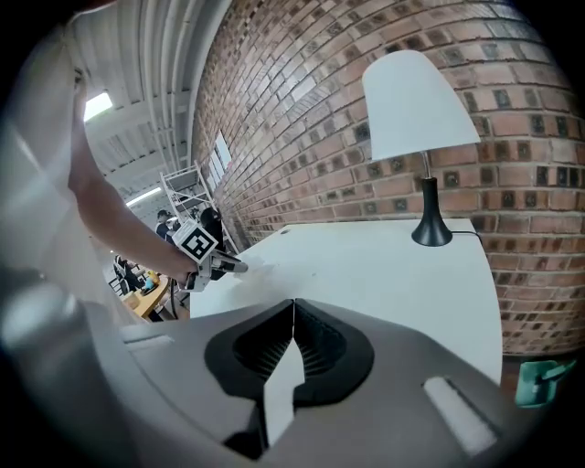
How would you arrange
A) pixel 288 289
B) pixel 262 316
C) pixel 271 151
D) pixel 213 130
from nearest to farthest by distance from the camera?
1. pixel 262 316
2. pixel 288 289
3. pixel 271 151
4. pixel 213 130

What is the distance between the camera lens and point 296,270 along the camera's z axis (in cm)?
35.4

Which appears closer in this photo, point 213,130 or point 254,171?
point 254,171

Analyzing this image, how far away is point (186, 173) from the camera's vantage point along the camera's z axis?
1.812m

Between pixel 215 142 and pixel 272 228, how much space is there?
1.034 meters

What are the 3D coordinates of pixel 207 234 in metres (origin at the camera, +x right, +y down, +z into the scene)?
(-0.185, 0.004, 0.271)

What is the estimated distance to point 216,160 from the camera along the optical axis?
4.092ft

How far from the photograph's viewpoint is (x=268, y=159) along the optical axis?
684 millimetres

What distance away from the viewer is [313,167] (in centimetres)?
51.7

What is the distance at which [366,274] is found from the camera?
0.795 feet

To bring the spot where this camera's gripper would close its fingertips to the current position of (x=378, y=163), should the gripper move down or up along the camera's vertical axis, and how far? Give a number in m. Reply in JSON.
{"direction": "up", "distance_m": 0.259}

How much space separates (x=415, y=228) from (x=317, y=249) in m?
0.288

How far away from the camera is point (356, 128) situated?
0.333 m

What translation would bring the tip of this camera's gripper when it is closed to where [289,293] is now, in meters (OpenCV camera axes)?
(-0.001, 0.078, 0.171)

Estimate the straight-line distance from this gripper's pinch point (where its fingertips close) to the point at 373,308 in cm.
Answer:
15.6

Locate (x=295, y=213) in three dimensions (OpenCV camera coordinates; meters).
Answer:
(0.014, -0.104, 0.741)

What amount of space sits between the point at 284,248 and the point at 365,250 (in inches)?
11.54

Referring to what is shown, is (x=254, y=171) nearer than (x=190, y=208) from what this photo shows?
Yes

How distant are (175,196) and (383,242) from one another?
260.0cm

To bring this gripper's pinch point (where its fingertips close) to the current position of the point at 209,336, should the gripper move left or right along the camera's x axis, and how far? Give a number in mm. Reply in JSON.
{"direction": "left", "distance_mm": 28}

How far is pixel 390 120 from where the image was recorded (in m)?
0.152

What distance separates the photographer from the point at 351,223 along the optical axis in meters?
0.497

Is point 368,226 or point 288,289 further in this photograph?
point 368,226

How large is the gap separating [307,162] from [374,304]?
1.753 ft

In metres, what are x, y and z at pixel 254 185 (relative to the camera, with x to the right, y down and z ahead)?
(-0.270, -0.332, 0.914)

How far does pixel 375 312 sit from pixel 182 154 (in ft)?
13.229

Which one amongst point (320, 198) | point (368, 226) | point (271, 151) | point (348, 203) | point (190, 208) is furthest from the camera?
point (190, 208)
